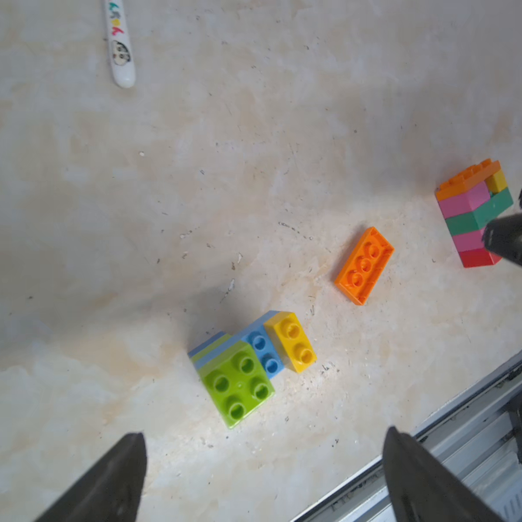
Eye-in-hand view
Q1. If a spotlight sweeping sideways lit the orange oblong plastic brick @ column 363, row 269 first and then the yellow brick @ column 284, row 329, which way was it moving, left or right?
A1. left

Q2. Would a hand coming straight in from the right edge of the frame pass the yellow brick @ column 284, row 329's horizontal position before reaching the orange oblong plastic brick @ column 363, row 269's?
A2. no

